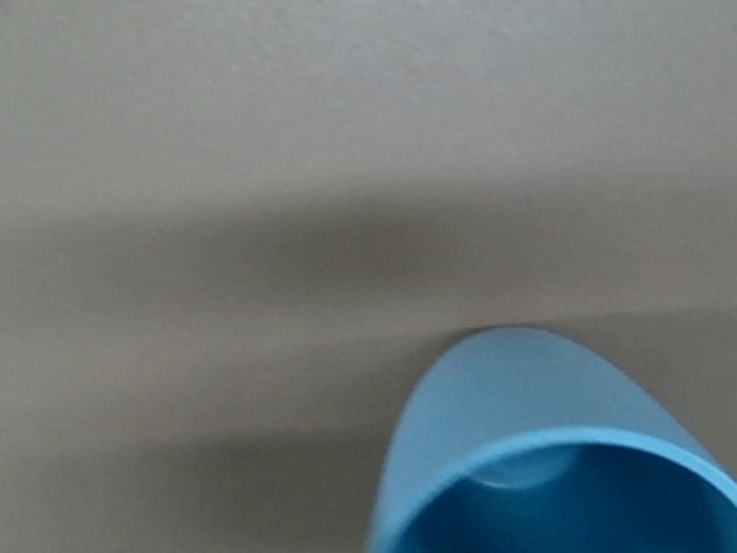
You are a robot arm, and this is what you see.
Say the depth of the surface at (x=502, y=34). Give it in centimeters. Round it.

22

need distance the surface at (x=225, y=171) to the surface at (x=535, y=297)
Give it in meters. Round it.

0.09

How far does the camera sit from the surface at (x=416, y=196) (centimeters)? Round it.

23

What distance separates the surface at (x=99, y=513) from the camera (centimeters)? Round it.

26

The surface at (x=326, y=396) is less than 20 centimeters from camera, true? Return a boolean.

false

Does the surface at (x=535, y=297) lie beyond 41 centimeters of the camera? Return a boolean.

false

